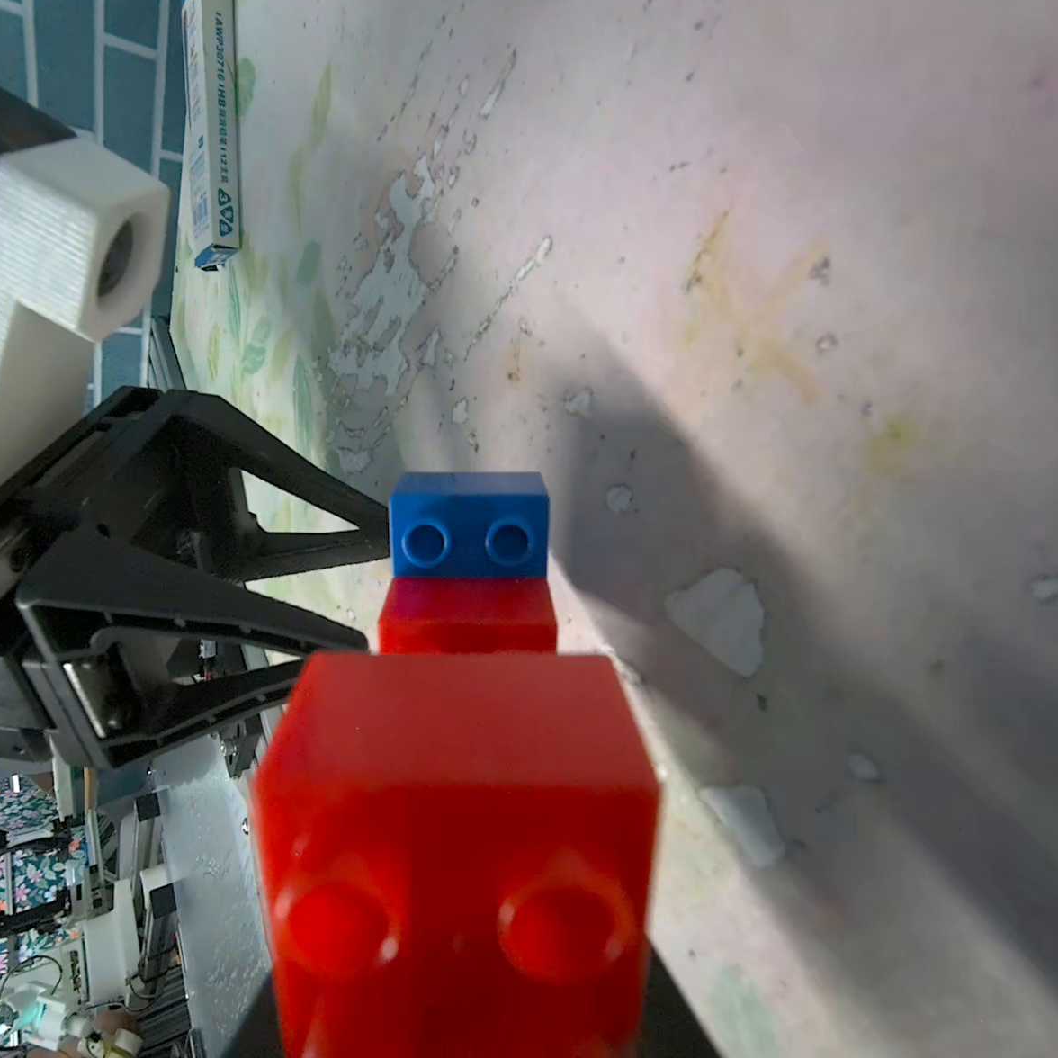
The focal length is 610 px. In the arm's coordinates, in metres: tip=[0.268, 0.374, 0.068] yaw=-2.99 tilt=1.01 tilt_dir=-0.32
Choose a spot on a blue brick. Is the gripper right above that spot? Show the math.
Blue brick: pixel (491, 524)
Where the gripper would land: (658, 783)
Offset right in the picture ≈ -0.014 m
Offset up in the picture ≈ 0.051 m
Picture right, in the arm's axes = (cos(yaw), sin(yaw)) = (cos(-2.99), sin(-2.99)) = (-0.989, -0.151)
Picture up, in the arm's axes = (-sin(yaw), cos(yaw)) = (0.151, -0.989)
Move = offset right × picture right + offset up × picture up = -0.014 × (-0.989, -0.151) + 0.051 × (0.151, -0.989) = (0.022, -0.048) m
Target = tip + move = (0.268, 0.374) + (0.022, -0.048) = (0.290, 0.326) m
Length of the move = √(0.022² + (-0.048)²) = 0.053 m
Lined up (within 0.02 m)? 0.053 ≥ 0.02, so no
